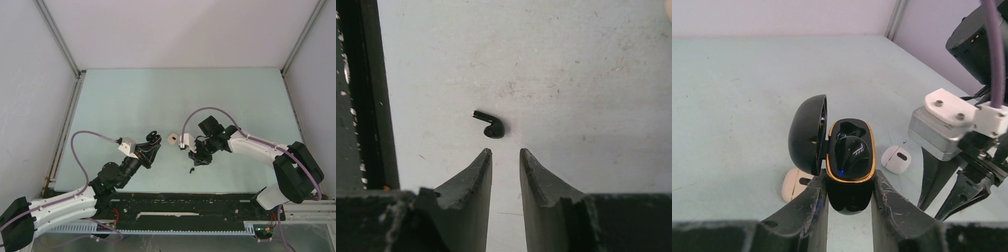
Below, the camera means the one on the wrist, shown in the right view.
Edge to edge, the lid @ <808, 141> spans 17 mm.
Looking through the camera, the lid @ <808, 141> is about 107 mm away.
